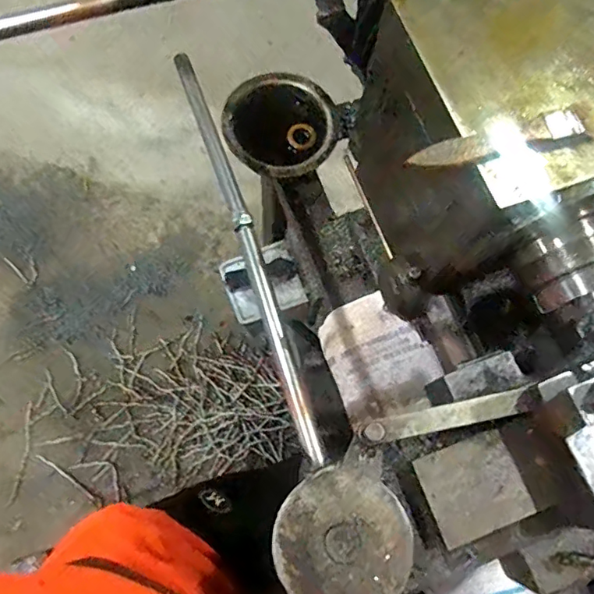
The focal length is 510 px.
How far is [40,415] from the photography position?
1.235 meters

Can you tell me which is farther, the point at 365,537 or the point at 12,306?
the point at 12,306

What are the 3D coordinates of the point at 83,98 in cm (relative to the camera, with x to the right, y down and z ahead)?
(-59.9, -55.5, 143.6)

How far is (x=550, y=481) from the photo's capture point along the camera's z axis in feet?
1.301

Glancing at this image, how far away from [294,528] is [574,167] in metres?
0.307

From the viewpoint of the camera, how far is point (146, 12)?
1.344 meters

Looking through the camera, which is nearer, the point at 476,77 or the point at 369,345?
the point at 476,77

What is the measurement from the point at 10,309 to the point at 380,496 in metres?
1.217

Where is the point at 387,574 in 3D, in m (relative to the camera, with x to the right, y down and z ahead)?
(0.063, 0.196, 0.362)

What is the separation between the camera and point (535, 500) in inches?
15.38

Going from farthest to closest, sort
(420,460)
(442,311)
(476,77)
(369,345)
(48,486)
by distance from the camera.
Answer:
(48,486) > (369,345) > (442,311) > (420,460) > (476,77)

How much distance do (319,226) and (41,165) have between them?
3.846ft

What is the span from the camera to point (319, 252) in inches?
24.85

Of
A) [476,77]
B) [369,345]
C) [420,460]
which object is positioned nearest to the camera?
[476,77]

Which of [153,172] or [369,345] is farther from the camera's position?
[153,172]

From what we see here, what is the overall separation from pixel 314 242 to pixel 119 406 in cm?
82.4

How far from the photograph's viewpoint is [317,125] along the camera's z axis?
0.621m

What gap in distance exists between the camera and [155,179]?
142.7cm

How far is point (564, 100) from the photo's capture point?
34.5cm

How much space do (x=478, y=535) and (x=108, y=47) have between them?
1449 mm

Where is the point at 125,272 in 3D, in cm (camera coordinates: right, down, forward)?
(-44.8, -6.4, 134.3)

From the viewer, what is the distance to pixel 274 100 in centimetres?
61.2

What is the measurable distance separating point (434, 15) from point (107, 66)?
129.5cm
